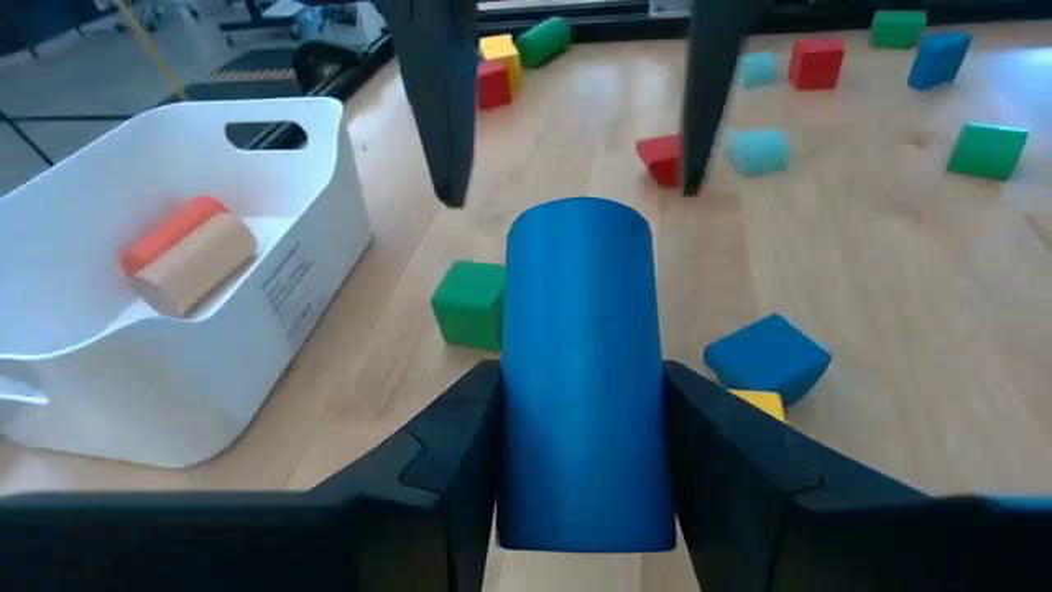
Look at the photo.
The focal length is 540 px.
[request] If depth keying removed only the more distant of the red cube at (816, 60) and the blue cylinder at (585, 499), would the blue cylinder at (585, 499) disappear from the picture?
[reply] no
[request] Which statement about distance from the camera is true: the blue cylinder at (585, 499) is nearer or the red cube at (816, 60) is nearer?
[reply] the blue cylinder is nearer
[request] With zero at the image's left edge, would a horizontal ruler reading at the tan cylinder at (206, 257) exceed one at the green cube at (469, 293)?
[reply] no
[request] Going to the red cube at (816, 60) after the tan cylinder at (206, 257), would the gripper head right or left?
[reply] right
